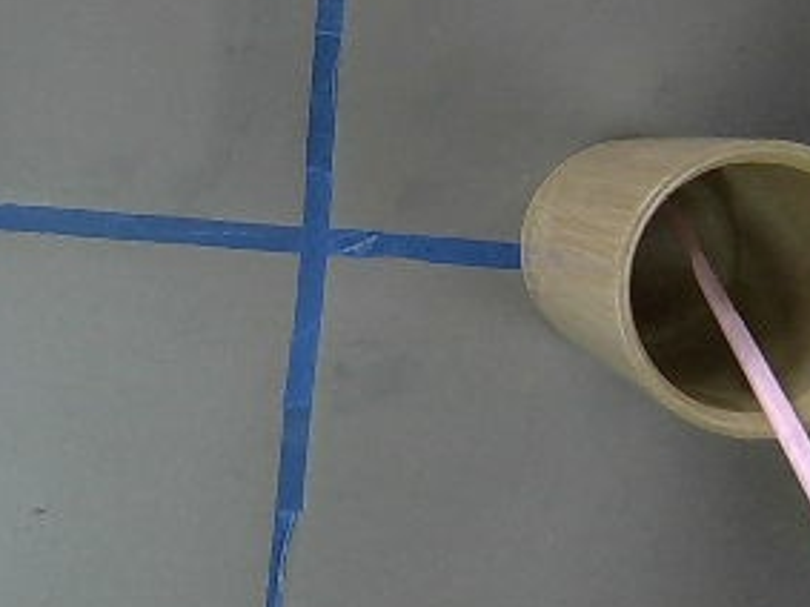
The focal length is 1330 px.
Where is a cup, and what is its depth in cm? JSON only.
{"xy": [802, 241], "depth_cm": 41.8}
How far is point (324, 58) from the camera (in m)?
0.49
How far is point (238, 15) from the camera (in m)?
0.49
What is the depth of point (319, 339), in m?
0.49
